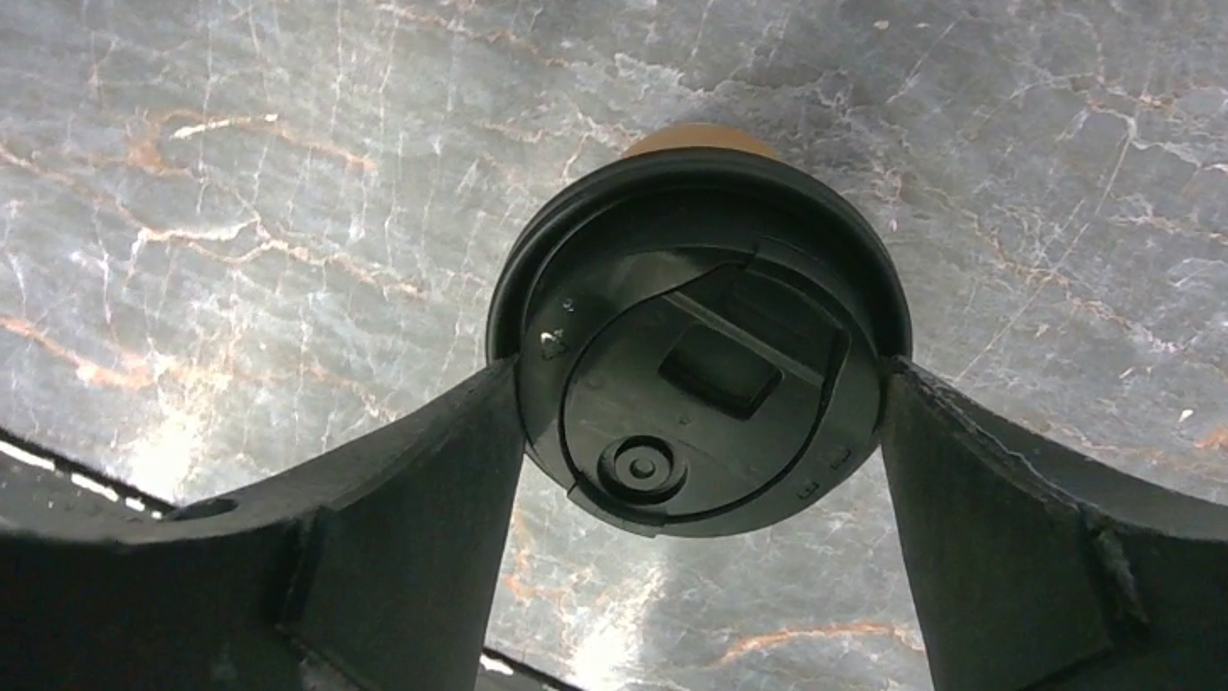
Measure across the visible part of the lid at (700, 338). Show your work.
Physical size ≈ 8.1 cm
Edge pixels: (629, 159), (774, 521)
Apparent size = sqrt((774 - 629)^2 + (521 - 159)^2) = 390 px
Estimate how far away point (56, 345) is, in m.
0.253
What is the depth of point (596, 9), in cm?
20.7
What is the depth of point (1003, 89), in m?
0.217
